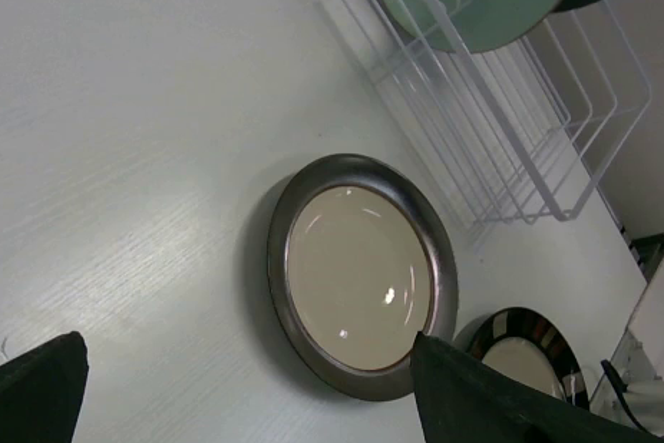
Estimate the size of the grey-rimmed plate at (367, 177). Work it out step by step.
Physical size: about 21.7 cm
Edges: (362, 156), (362, 399)
Size in pixels = 399 - 156 = 243 px
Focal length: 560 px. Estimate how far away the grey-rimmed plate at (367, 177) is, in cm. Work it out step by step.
Distance from the camera = focal length * physical size / size in pixels = 560 * 21.7 / 243 = 50.0 cm
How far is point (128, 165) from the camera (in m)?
0.423
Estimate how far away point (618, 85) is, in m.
0.780
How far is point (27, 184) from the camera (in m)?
0.381
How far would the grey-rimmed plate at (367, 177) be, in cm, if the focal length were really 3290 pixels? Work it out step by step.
Distance from the camera = focal length * physical size / size in pixels = 3290 * 21.7 / 243 = 293.8 cm
